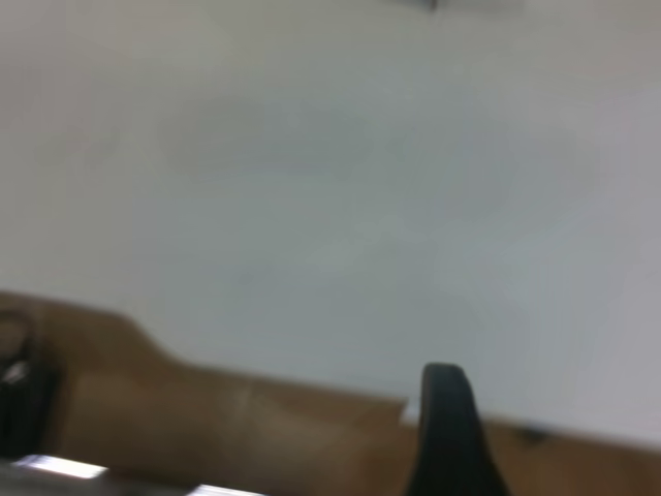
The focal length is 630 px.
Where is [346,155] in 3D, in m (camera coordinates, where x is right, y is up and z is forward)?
(0.015, 0.068, 0.434)

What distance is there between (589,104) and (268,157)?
22.6cm

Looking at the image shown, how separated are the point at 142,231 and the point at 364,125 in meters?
0.168

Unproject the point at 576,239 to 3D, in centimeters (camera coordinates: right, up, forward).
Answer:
(16.6, 0.9, 41.7)

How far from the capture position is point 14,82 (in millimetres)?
451

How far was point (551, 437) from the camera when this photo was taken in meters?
0.387

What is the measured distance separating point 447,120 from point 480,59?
5.3 cm

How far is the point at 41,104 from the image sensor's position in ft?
1.463

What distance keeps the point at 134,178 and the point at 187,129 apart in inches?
1.95

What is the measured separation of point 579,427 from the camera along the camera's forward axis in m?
0.389

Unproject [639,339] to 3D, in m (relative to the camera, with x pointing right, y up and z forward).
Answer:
(0.199, -0.055, 0.402)

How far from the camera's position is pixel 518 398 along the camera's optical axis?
393 mm

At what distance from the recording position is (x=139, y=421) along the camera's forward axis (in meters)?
0.390

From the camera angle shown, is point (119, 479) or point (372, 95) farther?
point (372, 95)

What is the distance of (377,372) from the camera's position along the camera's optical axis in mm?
397

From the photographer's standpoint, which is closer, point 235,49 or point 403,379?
point 403,379

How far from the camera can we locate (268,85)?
44.7 cm

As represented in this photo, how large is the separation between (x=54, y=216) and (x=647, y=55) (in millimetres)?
425

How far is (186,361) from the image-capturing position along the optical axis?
400mm

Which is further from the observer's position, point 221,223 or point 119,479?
point 221,223

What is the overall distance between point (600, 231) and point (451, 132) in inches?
4.66
